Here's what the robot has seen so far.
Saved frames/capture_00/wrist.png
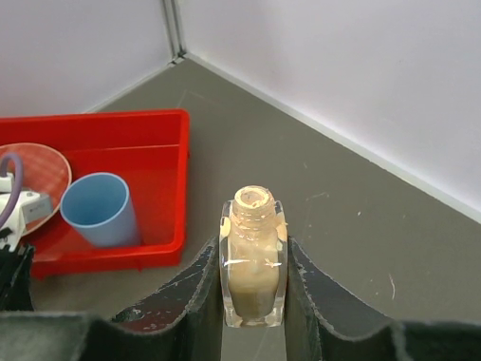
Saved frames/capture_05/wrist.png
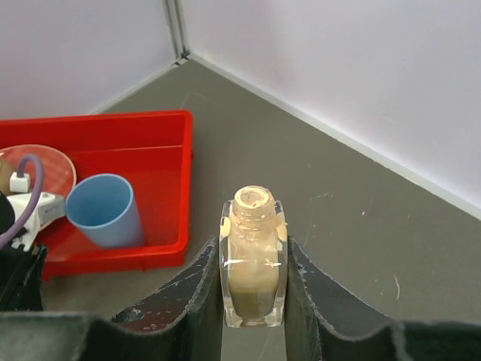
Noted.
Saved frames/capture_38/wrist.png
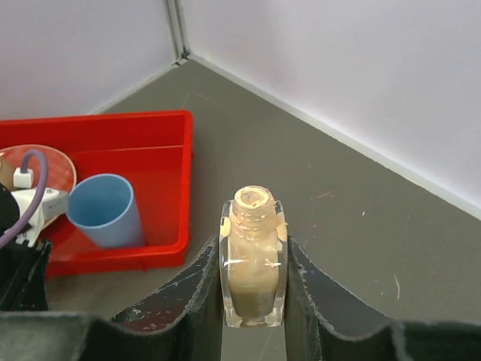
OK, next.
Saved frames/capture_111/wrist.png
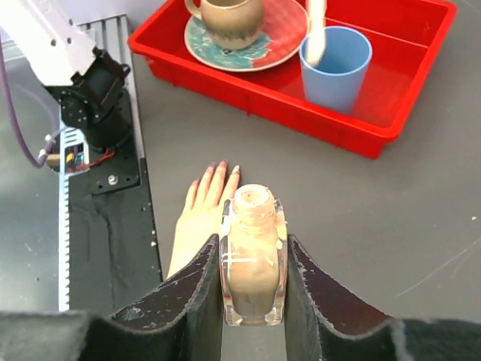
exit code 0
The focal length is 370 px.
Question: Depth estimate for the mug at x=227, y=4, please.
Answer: 62.4 centimetres

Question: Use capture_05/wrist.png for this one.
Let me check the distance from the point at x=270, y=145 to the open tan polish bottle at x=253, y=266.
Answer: 63.9 centimetres

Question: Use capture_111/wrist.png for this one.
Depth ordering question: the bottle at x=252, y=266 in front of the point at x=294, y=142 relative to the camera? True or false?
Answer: true

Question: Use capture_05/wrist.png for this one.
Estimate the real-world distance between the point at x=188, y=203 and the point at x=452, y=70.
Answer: 43.9 centimetres

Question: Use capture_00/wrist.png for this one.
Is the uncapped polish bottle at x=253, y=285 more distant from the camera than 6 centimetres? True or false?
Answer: true

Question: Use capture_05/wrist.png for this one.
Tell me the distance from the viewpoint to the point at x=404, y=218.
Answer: 61.6 centimetres

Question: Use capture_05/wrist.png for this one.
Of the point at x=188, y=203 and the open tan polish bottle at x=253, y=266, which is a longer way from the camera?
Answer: the point at x=188, y=203

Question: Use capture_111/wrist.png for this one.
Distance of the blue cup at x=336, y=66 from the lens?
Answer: 50.6 centimetres

